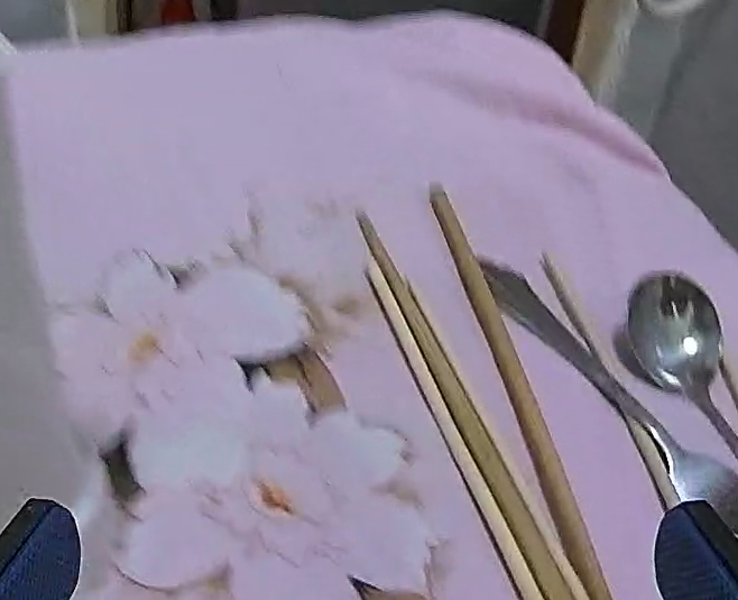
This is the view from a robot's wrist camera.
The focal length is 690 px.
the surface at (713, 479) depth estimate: 7.7 in.
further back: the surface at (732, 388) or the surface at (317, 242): The surface at (317, 242).
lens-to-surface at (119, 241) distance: 10.3 in.
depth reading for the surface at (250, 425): 7.9 in.
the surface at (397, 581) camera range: 6.7 in.
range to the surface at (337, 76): 15.5 in.
